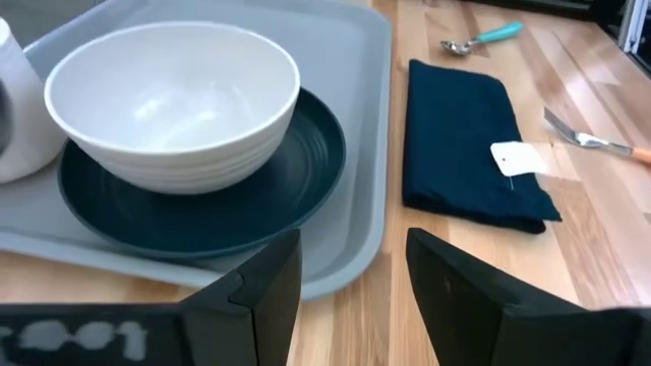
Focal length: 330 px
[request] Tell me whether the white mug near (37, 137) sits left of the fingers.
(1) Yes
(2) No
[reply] (1)
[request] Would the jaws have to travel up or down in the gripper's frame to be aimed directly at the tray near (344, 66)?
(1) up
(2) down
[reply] (1)
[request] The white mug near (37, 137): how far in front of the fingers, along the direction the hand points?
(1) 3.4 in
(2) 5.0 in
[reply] (2)
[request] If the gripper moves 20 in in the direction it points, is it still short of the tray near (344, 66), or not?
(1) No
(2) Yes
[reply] (1)
